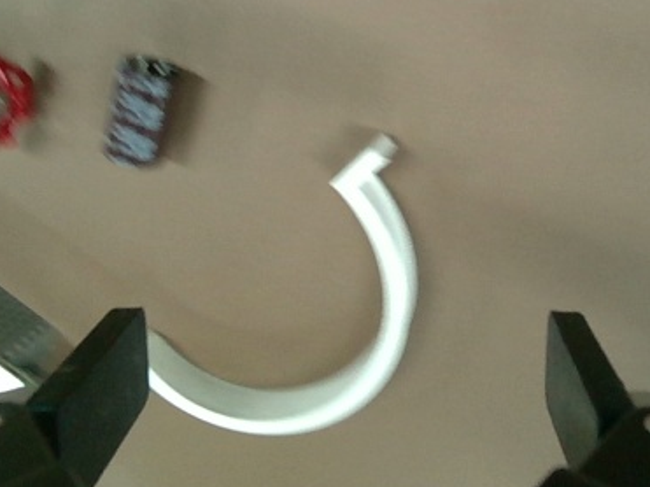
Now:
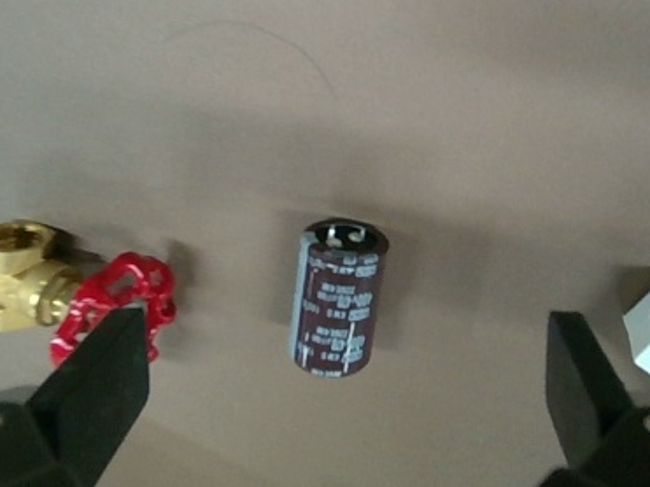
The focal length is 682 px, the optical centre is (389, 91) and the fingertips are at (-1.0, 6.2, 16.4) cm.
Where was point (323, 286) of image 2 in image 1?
[124, 96]
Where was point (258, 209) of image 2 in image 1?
[99, 42]
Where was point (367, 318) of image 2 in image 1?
[159, 130]
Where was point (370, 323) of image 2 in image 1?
[161, 135]
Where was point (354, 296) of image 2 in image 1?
[149, 110]
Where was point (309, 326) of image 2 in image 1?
[110, 123]
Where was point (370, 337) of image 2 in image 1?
[161, 146]
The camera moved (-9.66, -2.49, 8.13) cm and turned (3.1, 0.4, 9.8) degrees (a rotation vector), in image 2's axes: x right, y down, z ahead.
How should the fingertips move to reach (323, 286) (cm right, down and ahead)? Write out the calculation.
Match in image 1: (124, 96)
Lens distortion: small
Without the rotation = (124, 96) rotated by (-3.1, -0.4, -9.8) degrees = (125, 179)
Disparity in x = 125 − 323 = -198 px
Pixels from centre = 125 − 389 = -264 px
Depth = (focal length × move right − pixels from centre × move ahead) / disparity = (682 × (-9.66) − (-264) × 8.13) / (-198) = (-6588.12 − (-2146.32)) / (-198) = -4441.8 / (-198) = 22.4 cm
Right of the camera = (x − centre x) × depth / focal length = (323 − 389) × 22.4 / 682 = -2.2 cm
Down from the camera = (y − centre y) × depth / focal length = (286 − 91) × 22.4 / 682 = 6.4 cm
Offset = (right, down, depth) − fingertips = (-2.2, 6.4, 22.4) − (-1.0, 6.2, 16.4) = (-1.2, 0.2, 6.0) cm
If I closed now, would that point be between the fingertips? no
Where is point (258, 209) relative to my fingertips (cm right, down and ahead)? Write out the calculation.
Match in image 1: (99, 42)
Lens distortion: small
Without the rotation = (99, 42) rotated by (-3.1, -0.4, -9.8) degrees = (93, 129)
Disparity in x = 93 − 258 = -165 px
Pixels from centre = 93 − 389 = -296 px
Depth = (focal length × move right − pixels from centre × move ahead) / disparity = (682 × (-9.66) − (-296) × 8.13) / (-165) = (-6588.12 − (-2406.48)) / (-165) = -4181.64 / (-165) = 25.3 cm
Right of the camera = (x − centre x) × depth / focal length = (258 − 389) × 25.3 / 682 = -4.9 cm
Down from the camera = (y − centre y) × depth / focal length = (209 − 91) × 25.3 / 682 = 4.4 cm
Offset = (right, down, depth) − fingertips = (-4.9, 4.4, 25.3) − (-1.0, 6.2, 16.4) = (-3.9, -1.8, 8.9) cm
If I closed now, would that point be between the fingertips? no
